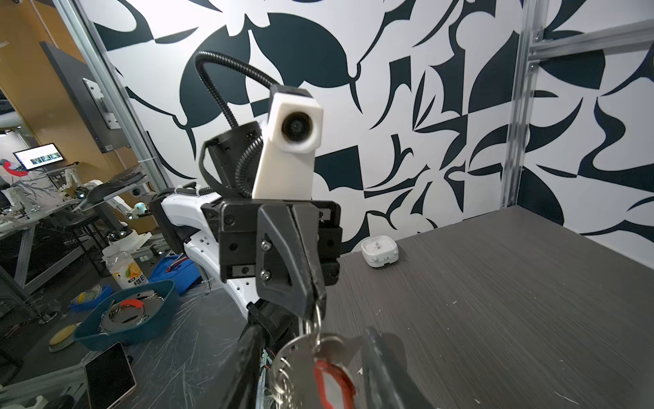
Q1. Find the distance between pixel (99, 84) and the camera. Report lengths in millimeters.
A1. 514 mm

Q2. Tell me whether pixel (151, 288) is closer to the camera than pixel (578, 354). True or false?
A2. false

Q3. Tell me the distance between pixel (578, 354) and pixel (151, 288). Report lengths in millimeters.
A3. 985 mm

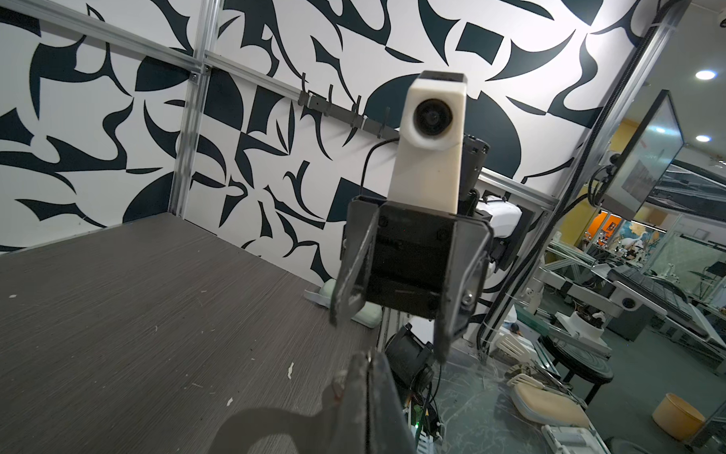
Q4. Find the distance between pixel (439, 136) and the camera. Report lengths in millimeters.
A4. 149 mm

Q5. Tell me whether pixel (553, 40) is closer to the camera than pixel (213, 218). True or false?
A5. true

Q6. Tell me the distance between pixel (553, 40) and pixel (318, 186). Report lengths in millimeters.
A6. 669 mm

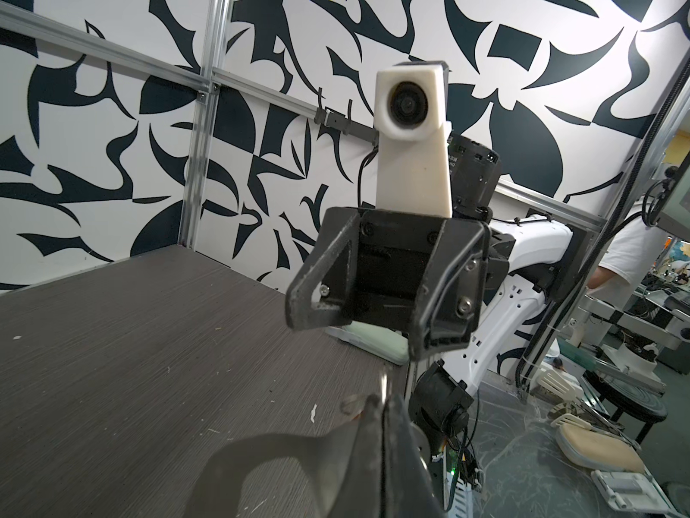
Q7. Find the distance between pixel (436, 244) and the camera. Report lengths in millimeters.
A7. 135 mm

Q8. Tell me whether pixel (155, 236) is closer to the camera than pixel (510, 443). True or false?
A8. false

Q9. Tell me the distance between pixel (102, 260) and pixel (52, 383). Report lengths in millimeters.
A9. 357 mm

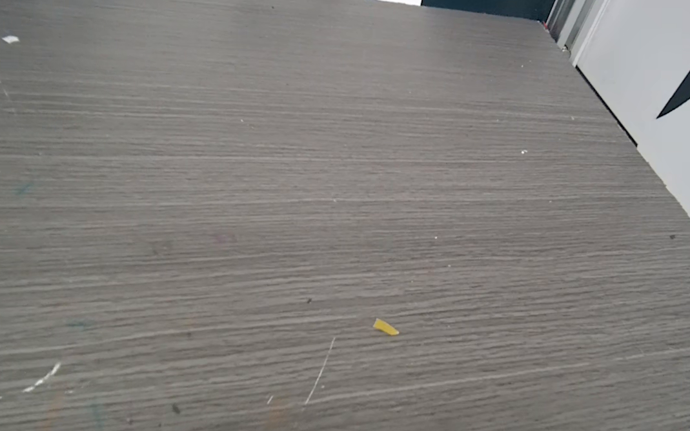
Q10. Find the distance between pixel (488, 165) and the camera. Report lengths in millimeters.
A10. 272 mm

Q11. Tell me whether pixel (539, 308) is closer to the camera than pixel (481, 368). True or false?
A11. false

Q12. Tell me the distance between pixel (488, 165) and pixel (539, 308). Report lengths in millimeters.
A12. 104 mm

